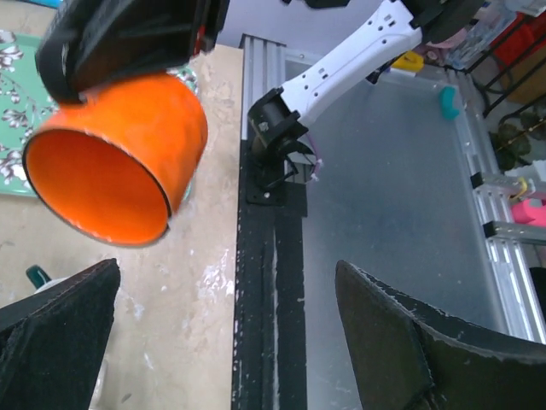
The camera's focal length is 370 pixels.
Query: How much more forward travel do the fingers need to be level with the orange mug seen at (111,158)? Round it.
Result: 11cm
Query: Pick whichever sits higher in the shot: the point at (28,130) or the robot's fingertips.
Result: the point at (28,130)
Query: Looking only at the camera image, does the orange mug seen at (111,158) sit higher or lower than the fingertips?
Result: higher
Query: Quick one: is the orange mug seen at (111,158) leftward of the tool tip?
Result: yes
